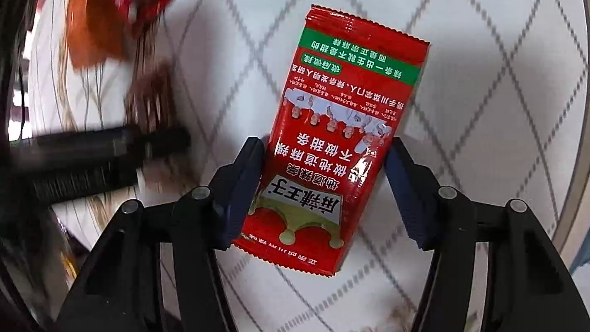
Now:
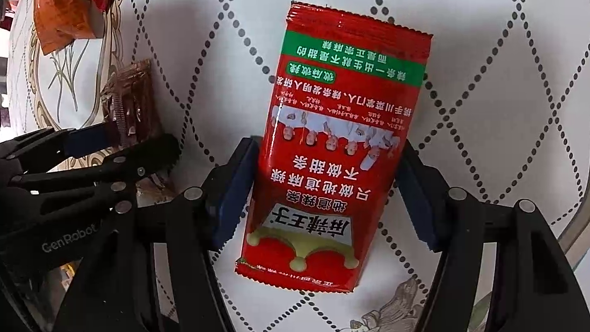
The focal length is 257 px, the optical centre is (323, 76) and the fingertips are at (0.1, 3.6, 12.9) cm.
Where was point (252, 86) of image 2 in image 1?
[258, 103]
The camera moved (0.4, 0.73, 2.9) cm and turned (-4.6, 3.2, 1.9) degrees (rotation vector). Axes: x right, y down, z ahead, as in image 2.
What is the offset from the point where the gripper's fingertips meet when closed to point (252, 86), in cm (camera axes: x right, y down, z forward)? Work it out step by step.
Match in image 1: (258, 103)
Lens distortion: small
Without the rotation = (258, 103) rotated by (4.6, -3.2, -1.9) degrees = (244, 85)
Parallax in x = 244 - 252 = -8 px, too small to triangulate
Estimated depth ≈ 12.9 cm
Right of the camera = (x - centre x) · depth / focal length = (252 - 323) · 12.9 / 257 = -3.6 cm
Down from the camera = (y - centre y) · depth / focal length = (86 - 76) · 12.9 / 257 = 0.5 cm
Offset = (right, down, depth) - fingertips = (-3.6, 0.5, 12.9) - (0.1, 3.6, 12.9) = (-3.7, -3.1, 0.0) cm
Is that point where the fingertips would close? no
